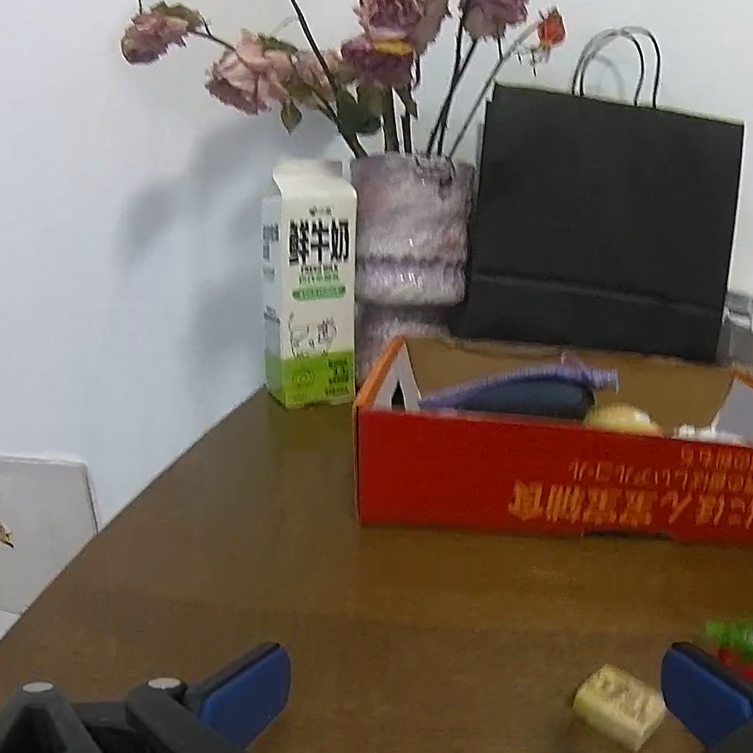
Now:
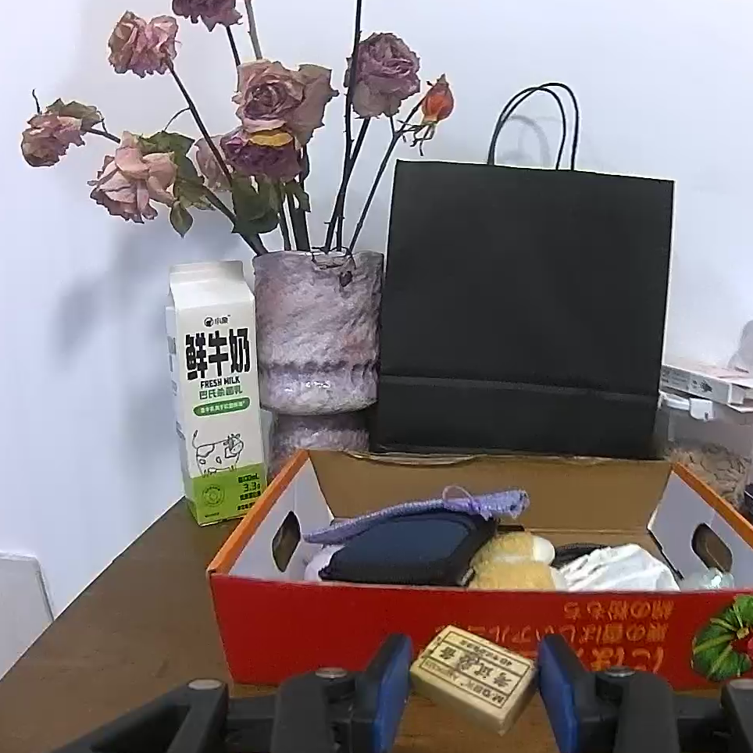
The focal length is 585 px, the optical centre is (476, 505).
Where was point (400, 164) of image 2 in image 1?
[498, 87]
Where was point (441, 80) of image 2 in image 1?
[554, 13]
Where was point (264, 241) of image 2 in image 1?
[364, 145]
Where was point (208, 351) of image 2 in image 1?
[311, 239]
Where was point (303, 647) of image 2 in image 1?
[440, 483]
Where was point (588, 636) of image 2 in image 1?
[697, 482]
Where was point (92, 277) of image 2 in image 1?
[170, 181]
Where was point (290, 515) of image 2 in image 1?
[398, 386]
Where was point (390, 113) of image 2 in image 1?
[498, 37]
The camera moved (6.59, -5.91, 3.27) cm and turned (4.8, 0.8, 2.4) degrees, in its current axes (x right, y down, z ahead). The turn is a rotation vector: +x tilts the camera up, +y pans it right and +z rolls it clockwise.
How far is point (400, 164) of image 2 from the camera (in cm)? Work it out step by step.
In image 1: (498, 87)
Lens distortion: too large to triangulate
Estimated depth ~ 45.3 cm
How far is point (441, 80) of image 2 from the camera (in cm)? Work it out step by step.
In image 1: (554, 13)
Lens distortion: too large to triangulate
Estimated depth ~ 33.3 cm
